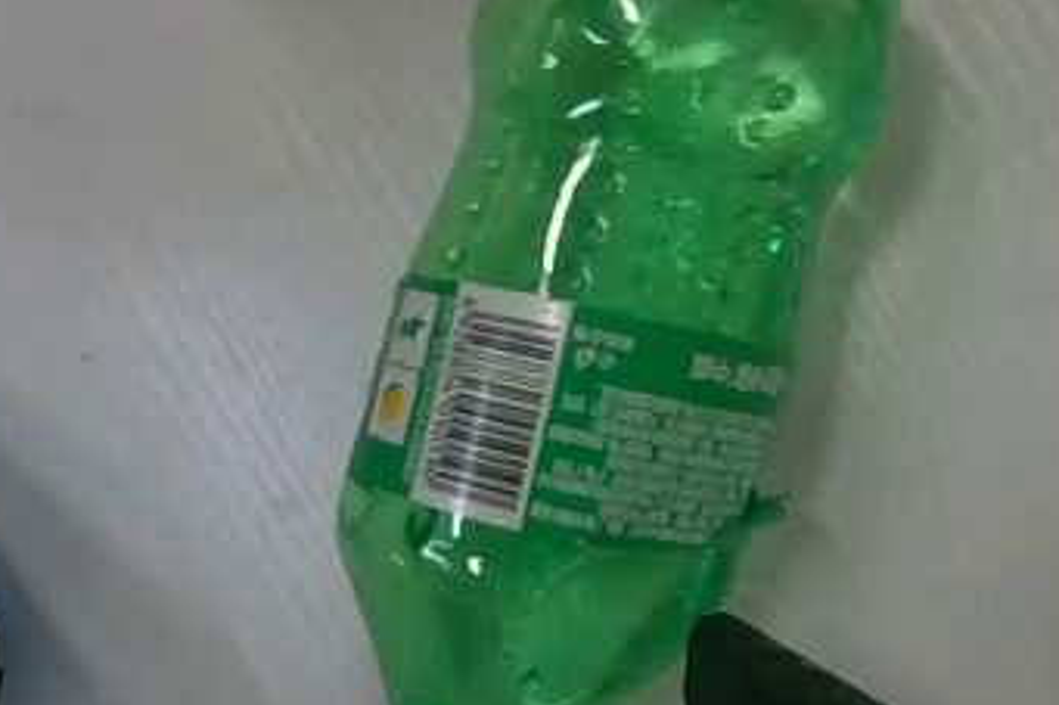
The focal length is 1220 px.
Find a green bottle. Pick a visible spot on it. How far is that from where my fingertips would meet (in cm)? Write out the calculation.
Where the fingertips would meet: pixel (333, 638), depth: about 14.9 cm
Green bottle: pixel (638, 336), depth: about 16.0 cm
Ahead = object depth - fingertip depth = 16.0 - 14.9 = 1.1 cm
Right of the fingertips: about 3.9 cm
Down from the fingertips: about -3.8 cm
Total distance = sqrt(ahead^2 + right^2 + down^2) = sqrt(1.1^2 + 3.9^2 + (-3.8)^2) = 5.6 cm
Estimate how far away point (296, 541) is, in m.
0.245
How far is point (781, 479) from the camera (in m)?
0.206
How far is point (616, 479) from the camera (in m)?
0.163
